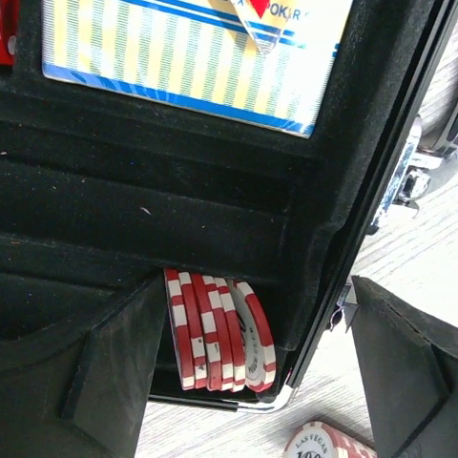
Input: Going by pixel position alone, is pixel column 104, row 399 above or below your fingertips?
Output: below
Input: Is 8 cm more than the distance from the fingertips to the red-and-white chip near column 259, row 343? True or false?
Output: true
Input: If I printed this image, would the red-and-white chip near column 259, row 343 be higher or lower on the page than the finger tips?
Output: lower
